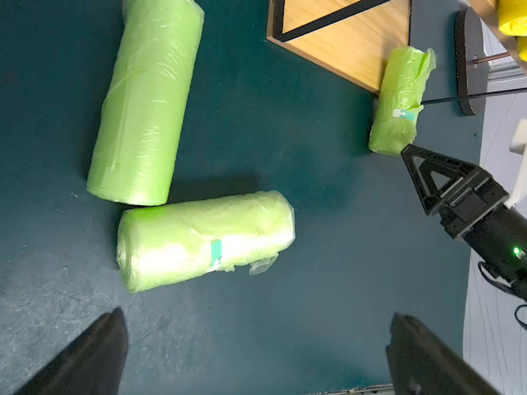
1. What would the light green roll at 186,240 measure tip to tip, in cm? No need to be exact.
14
